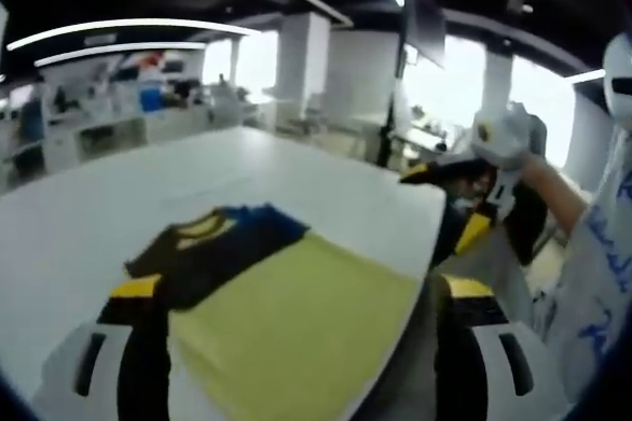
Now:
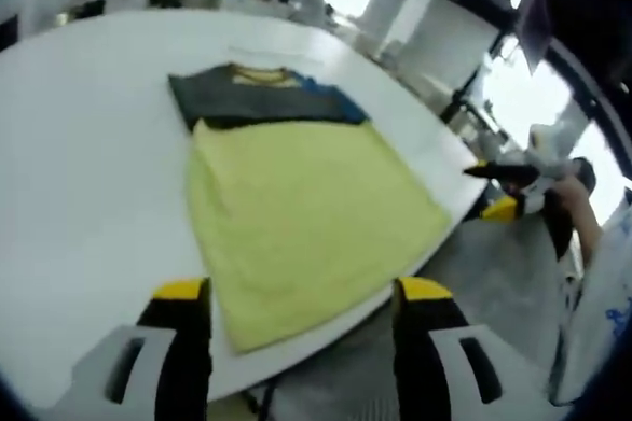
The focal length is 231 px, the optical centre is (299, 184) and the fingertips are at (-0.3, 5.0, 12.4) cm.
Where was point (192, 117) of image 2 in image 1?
[163, 314]
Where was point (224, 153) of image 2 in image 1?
[202, 334]
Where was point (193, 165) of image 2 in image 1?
[185, 358]
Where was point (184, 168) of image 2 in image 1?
[181, 366]
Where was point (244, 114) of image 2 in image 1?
[201, 288]
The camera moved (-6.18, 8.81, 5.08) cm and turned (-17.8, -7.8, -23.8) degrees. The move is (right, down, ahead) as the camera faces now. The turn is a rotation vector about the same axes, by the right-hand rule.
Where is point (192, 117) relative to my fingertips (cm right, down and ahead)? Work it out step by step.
Match in image 1: (163, 314)
Lens distortion: too large to triangulate
Estimated depth ≈ 25.1 cm
Right of the camera ≈ -13.1 cm
Down from the camera ≈ -8.1 cm
Offset = (right, down, depth) - fingertips = (-13.1, -8.1, 25.1) - (-0.3, 5.0, 12.4) = (-12.8, -13.1, 12.7) cm
Is that point where the fingertips would close? no
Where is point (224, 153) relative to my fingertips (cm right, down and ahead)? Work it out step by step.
Match in image 1: (202, 334)
Lens distortion: too large to triangulate
Estimated depth ≈ 24.3 cm
Right of the camera ≈ -8.3 cm
Down from the camera ≈ -3.4 cm
Offset = (right, down, depth) - fingertips = (-8.3, -3.4, 24.3) - (-0.3, 5.0, 12.4) = (-8.0, -8.4, 11.9) cm
Is that point where the fingertips would close? no
